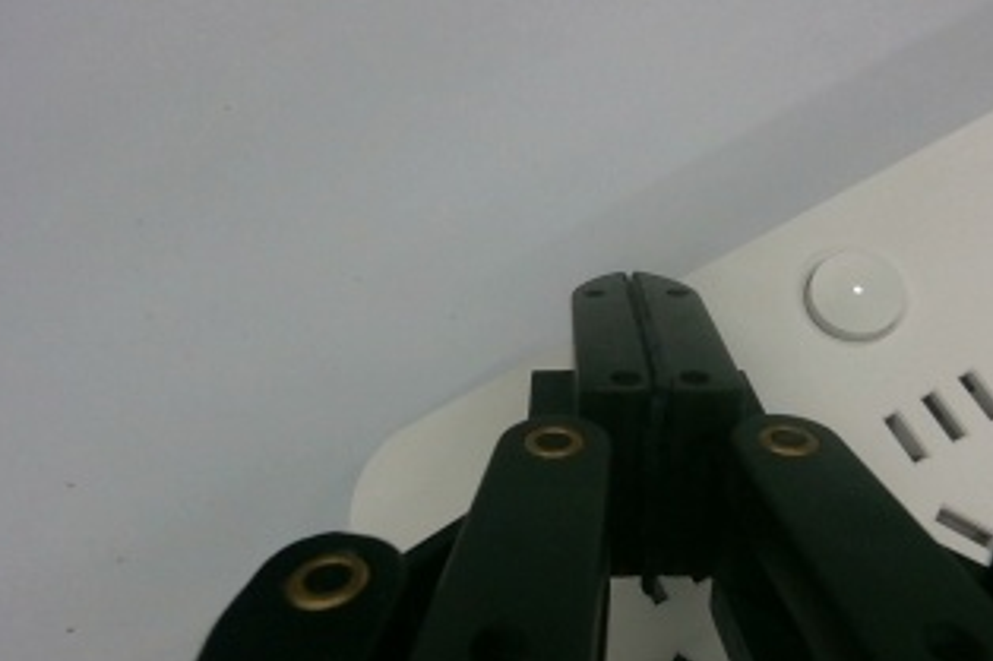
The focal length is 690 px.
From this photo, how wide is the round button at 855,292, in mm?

15 mm

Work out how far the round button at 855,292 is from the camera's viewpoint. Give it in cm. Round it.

11 cm

